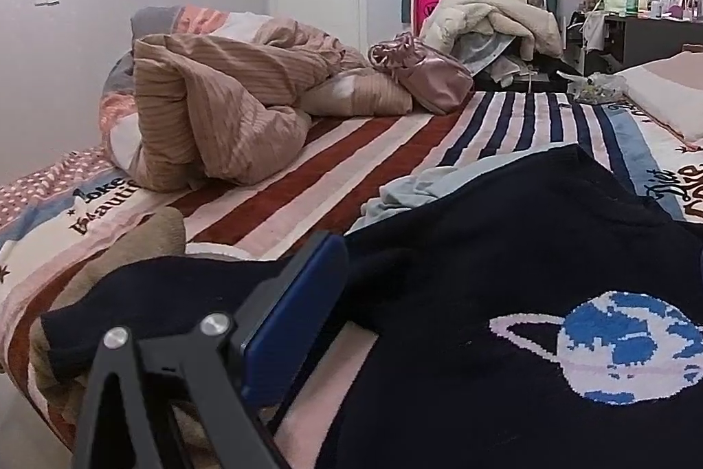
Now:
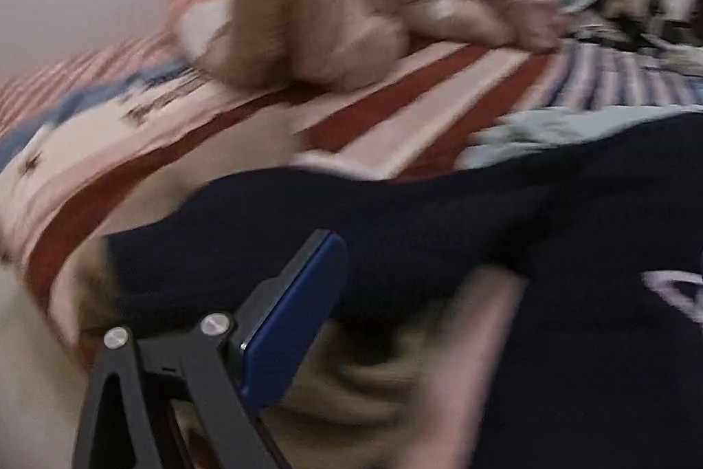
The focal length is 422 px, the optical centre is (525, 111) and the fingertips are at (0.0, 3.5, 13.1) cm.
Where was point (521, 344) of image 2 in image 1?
[366, 394]
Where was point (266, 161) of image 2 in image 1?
[154, 253]
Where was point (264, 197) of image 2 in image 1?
[157, 281]
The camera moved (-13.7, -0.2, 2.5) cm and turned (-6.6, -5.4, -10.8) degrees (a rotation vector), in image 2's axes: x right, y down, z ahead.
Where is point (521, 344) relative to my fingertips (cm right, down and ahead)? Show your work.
Match in image 1: (366, 394)
Lens distortion: too large to triangulate
Estimated depth ≈ 28.5 cm
Right of the camera ≈ -0.3 cm
Down from the camera ≈ 17.6 cm
From the fingertips = (right, down, depth) − fingertips = (-0.3, 17.6, 28.5) − (0.0, 3.5, 13.1) = (-0.3, 14.1, 15.4) cm
Between the fingers? no
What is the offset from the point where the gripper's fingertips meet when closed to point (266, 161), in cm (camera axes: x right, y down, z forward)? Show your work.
Match in image 1: (154, 253)
Lens distortion: too large to triangulate
Estimated depth ≈ 26.3 cm
Right of the camera ≈ -18.8 cm
Down from the camera ≈ 3.7 cm
From the fingertips = (right, down, depth) − fingertips = (-18.8, 3.7, 26.3) − (0.0, 3.5, 13.1) = (-18.8, 0.2, 13.2) cm
Between the fingers? no
